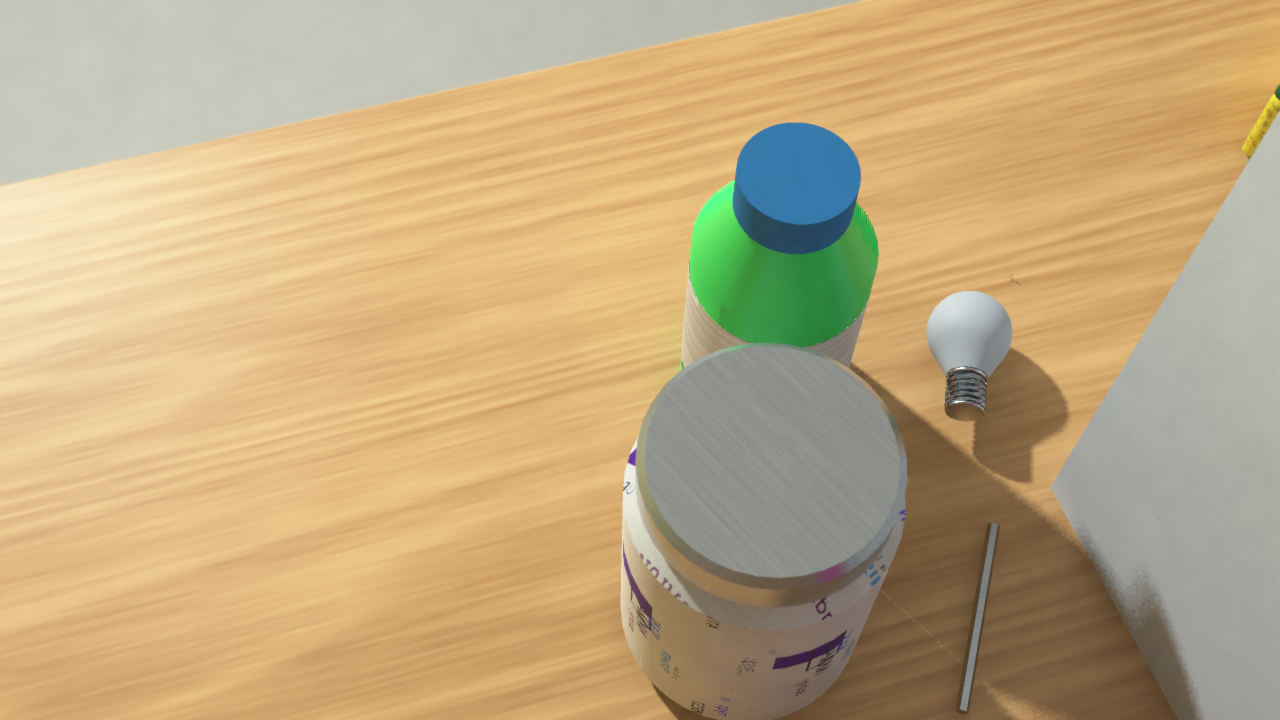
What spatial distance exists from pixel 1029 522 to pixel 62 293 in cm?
29.8

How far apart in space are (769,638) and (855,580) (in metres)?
0.023

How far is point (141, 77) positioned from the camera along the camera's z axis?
1642mm

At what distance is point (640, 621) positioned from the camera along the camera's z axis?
38.7 centimetres

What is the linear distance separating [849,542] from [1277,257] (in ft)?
0.343

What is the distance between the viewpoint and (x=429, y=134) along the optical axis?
1.667ft

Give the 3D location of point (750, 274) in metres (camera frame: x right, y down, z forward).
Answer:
(0.027, -0.021, 0.384)

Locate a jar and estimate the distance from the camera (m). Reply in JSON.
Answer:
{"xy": [757, 528], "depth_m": 0.335}

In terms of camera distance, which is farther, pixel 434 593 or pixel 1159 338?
pixel 434 593

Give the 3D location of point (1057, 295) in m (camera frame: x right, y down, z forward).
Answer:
(0.130, -0.020, 0.483)

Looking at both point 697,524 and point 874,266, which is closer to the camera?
point 697,524

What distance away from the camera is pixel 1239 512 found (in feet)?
1.167

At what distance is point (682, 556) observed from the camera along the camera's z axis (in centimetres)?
33.4

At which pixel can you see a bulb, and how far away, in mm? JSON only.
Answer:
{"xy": [968, 348], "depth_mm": 449}

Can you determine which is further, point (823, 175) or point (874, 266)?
point (874, 266)

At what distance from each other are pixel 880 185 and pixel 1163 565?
0.526 ft

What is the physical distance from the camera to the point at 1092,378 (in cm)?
46.9

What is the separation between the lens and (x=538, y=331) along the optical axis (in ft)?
1.552

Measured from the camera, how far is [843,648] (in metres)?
0.383
